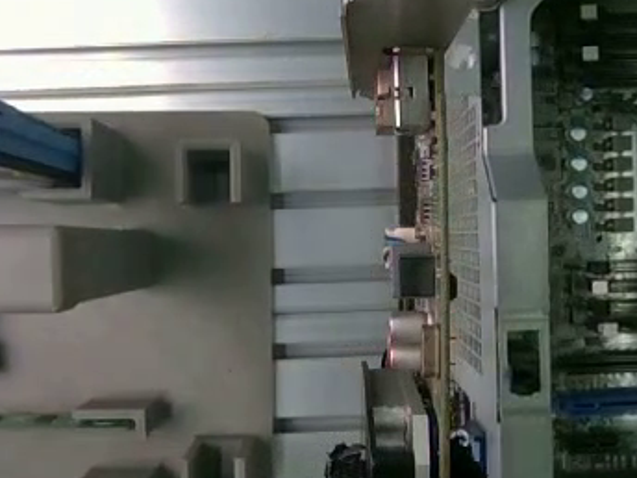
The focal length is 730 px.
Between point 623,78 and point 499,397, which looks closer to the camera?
point 499,397

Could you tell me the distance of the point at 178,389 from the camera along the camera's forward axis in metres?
0.384

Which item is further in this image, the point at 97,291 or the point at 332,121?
the point at 332,121

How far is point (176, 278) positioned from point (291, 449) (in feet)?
0.357

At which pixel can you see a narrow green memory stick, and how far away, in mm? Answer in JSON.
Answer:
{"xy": [2, 421], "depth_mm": 373}

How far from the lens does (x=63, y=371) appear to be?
38.6 cm

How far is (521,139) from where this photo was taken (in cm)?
23.0

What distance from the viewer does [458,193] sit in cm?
28.3

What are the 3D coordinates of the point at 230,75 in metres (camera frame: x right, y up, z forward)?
(-0.046, 0.086, 0.389)

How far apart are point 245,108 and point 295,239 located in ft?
0.242

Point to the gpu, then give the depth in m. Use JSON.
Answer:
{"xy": [399, 458], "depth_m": 0.132}

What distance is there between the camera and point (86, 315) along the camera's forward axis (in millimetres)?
385

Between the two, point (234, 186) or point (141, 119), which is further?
point (141, 119)

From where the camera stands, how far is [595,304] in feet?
1.149

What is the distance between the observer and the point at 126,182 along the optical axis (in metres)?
0.384

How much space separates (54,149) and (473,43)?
187mm

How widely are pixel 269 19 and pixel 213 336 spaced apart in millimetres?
168

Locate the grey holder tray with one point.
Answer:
(58,312)

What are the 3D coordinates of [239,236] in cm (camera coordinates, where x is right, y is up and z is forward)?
(-4.0, 0.1, 38.3)

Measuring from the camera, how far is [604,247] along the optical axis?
1.188 feet
